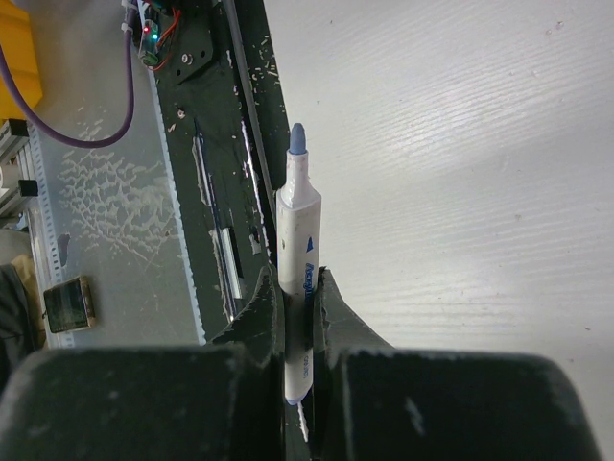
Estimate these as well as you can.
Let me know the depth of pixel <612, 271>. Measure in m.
0.195
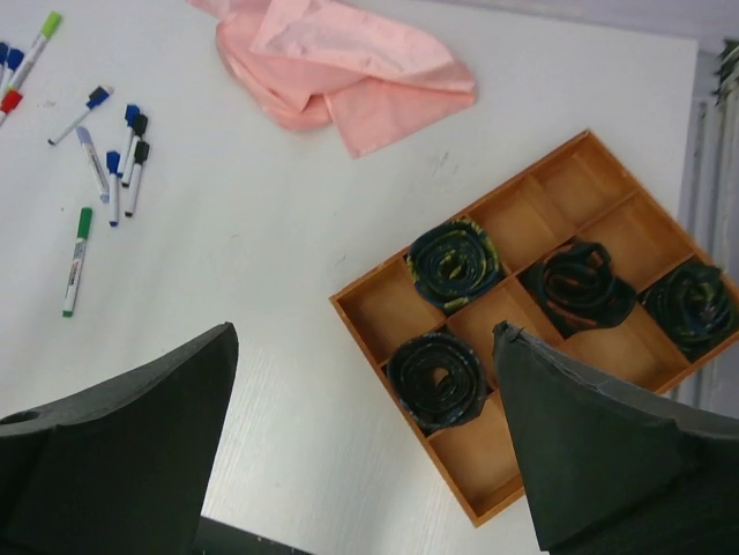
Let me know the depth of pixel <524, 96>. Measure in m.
0.567
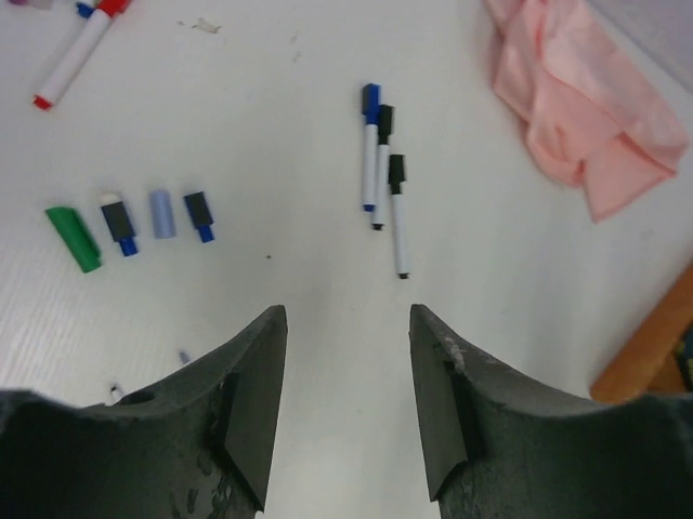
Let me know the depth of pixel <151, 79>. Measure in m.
0.277
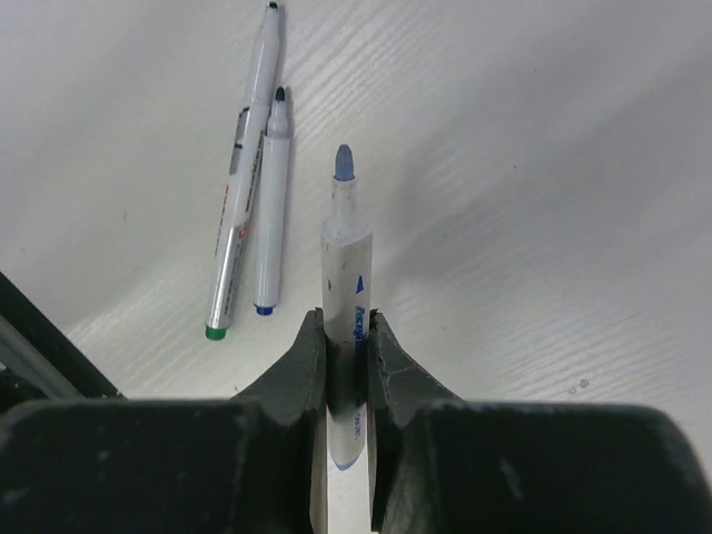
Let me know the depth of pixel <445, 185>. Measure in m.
0.152
